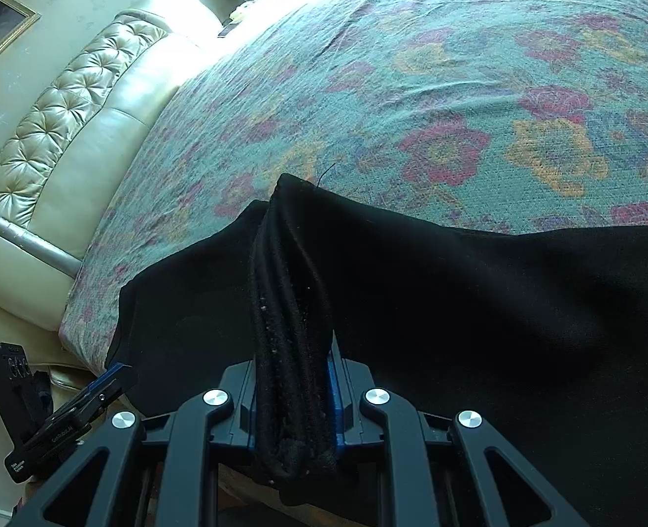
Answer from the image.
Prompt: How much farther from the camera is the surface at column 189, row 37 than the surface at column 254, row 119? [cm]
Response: Roughly 71.7 centimetres farther from the camera.

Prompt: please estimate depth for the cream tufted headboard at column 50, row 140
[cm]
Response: The camera is 77.7 centimetres from the cream tufted headboard at column 50, row 140.

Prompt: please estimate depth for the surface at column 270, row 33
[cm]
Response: The depth is 74.7 centimetres.

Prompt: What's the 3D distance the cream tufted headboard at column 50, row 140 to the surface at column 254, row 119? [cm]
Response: Just about 106.2 centimetres.

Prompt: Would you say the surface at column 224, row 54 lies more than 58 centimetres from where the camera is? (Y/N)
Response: Y

